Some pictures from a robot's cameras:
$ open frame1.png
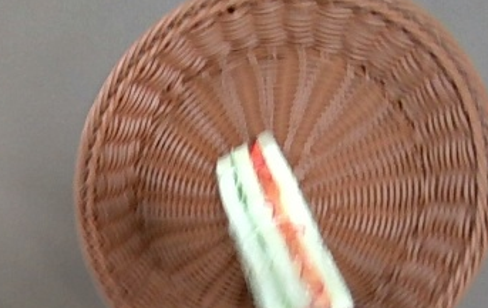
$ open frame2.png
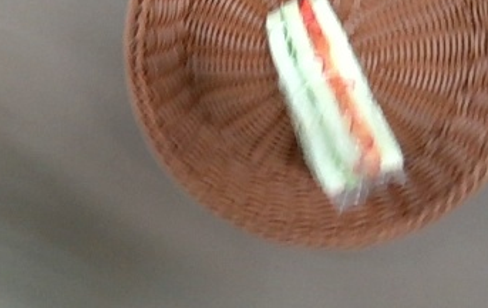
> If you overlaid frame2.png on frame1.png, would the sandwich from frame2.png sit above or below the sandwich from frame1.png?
above
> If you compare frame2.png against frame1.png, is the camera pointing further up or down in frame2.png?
down
